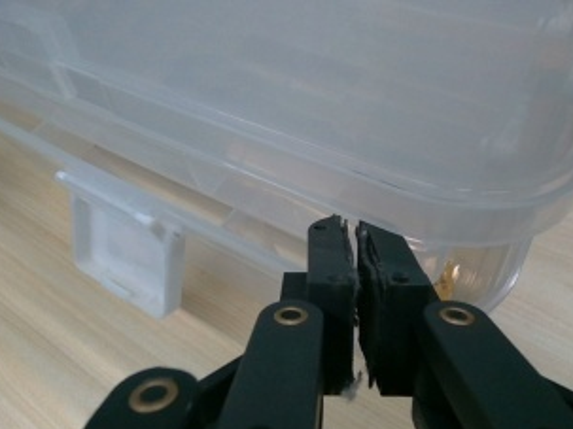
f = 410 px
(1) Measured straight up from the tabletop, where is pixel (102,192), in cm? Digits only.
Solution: 10.5
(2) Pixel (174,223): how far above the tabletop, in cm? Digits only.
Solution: 9.6
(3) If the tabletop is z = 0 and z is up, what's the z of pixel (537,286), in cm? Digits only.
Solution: 0.0
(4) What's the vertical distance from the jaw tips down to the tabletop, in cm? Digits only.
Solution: 13.1
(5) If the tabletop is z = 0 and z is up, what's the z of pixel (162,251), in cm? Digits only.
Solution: 8.3
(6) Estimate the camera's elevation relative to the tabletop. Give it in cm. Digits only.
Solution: 23.1
